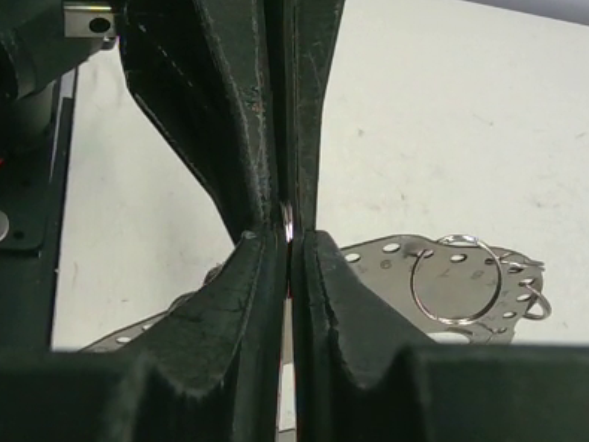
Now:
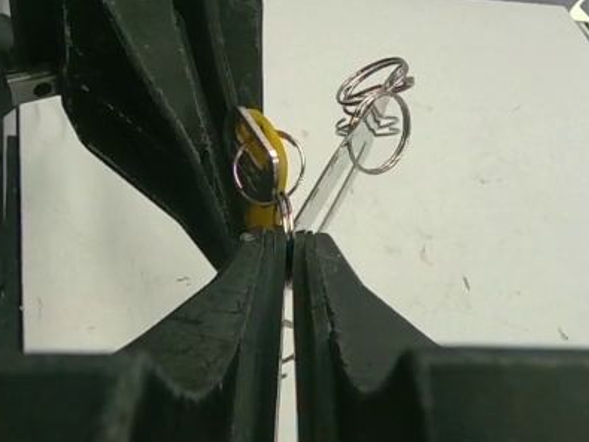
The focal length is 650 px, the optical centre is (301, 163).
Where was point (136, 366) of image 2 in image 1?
on the gripper
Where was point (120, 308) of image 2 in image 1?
[155, 284]
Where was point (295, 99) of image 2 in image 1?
[354, 97]
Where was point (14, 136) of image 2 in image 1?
[69, 98]
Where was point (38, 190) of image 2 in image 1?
[87, 155]
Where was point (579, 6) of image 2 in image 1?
out of view
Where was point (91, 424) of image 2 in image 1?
on the gripper
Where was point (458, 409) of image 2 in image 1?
on the gripper
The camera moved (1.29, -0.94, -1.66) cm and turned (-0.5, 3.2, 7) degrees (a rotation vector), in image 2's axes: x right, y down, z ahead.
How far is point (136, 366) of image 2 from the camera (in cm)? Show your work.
In image 1: it moves with the camera, so can't triangulate
Depth ≈ 4.0 cm
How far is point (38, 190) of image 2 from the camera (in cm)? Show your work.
In image 1: (87, 155)
Lens distortion: small
Corrected for the turn = (87, 155) rotated by (0.5, -3.2, -7) degrees = (46, 178)
Parallax in y = 178 - 190 = -12 px
Pixels from centre = 178 - 163 = 15 px
Depth = (focal length · move down - pixels from centre · move ahead) / parallax = (650 · (-0.94) - 15 · (-1.66)) / (-12) = (-611 - (-24.9)) / (-12) = -586.1 / (-12) = 48.8 cm
